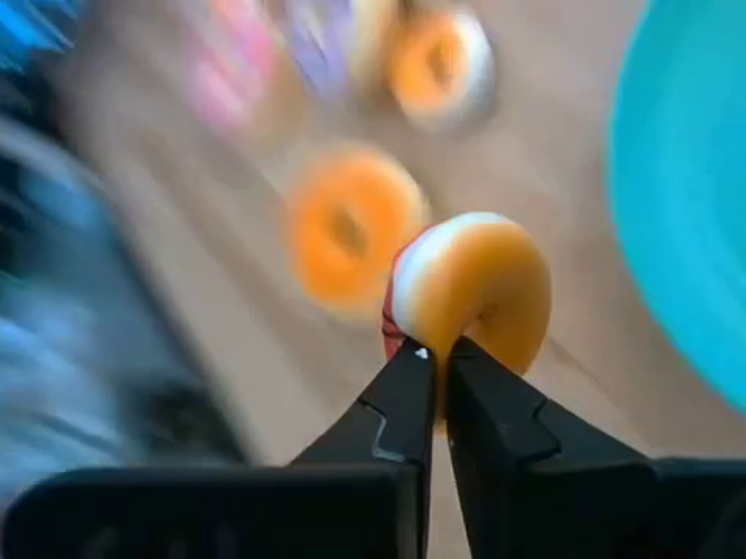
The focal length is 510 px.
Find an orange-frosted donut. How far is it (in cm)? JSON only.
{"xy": [358, 208], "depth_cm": 23.8}
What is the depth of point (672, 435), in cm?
18.0
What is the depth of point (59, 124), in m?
0.565
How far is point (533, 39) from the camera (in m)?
0.214
